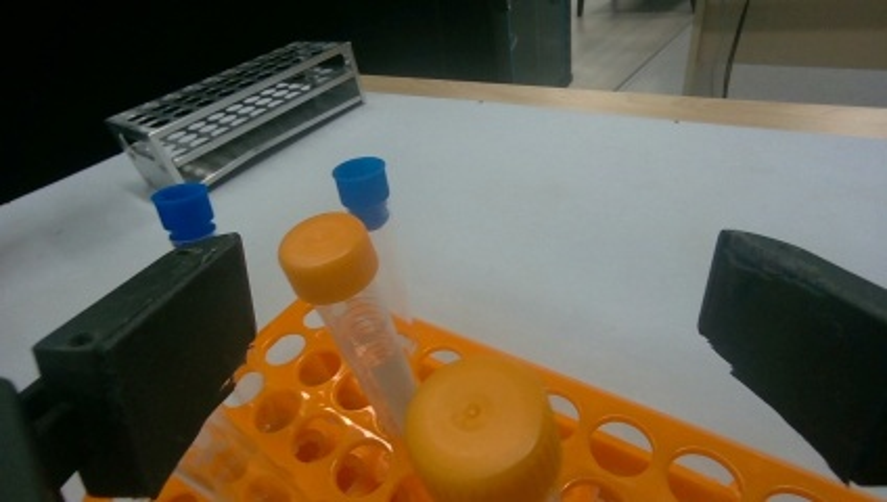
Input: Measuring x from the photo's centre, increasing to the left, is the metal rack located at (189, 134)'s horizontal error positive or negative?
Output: positive
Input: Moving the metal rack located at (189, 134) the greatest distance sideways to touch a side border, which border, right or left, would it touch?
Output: right
